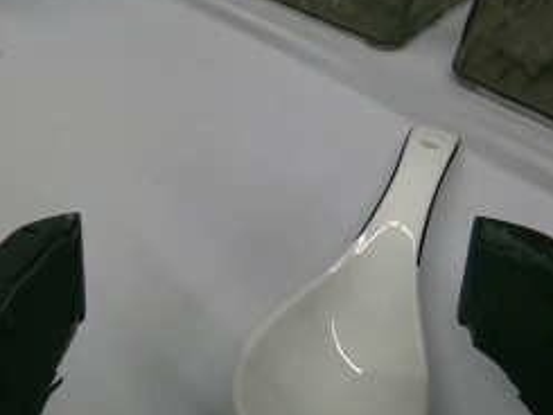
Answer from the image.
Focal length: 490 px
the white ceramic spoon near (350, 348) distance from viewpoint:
12.3 centimetres
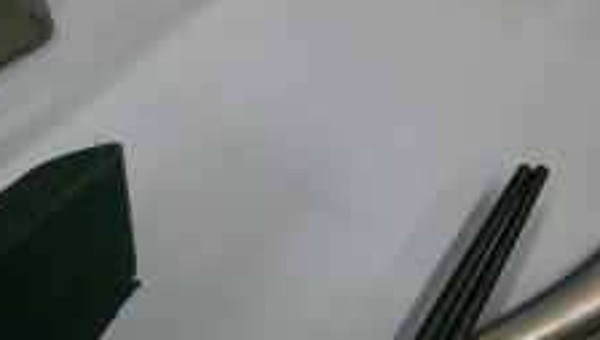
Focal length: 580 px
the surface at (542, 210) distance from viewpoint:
17.7 centimetres
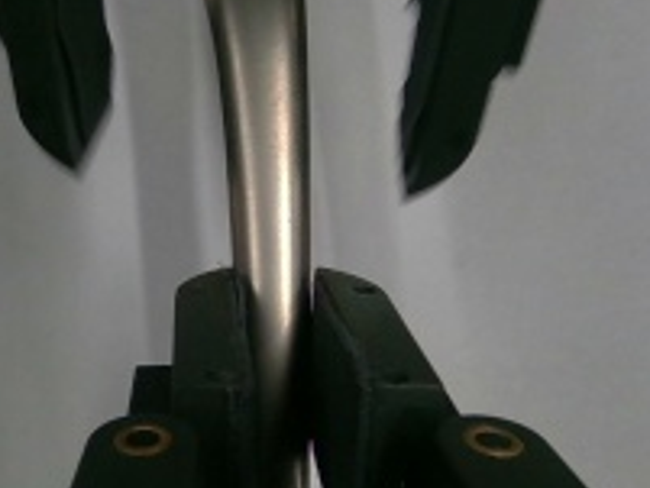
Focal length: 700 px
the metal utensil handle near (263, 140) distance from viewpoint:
9.5 centimetres
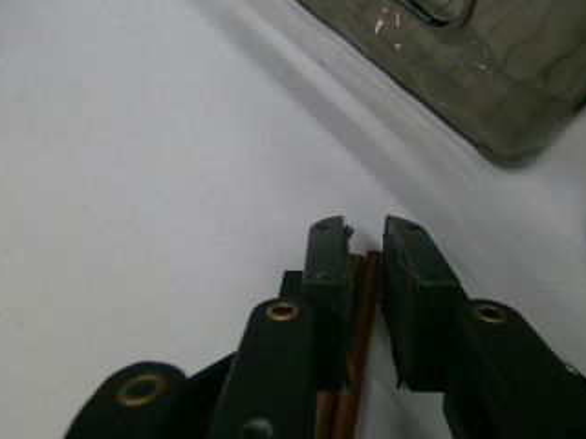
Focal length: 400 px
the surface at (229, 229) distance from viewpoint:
12.0 centimetres
